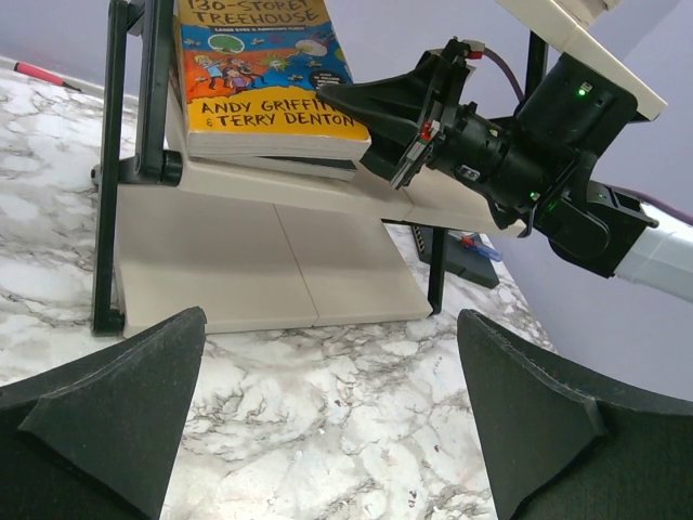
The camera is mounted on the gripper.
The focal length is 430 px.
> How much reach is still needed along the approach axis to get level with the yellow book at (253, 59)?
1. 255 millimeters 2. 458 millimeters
1
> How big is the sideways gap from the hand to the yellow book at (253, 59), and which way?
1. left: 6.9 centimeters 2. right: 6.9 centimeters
1
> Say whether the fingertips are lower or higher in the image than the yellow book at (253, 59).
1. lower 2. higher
1
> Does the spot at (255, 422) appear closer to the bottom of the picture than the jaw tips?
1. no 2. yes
2
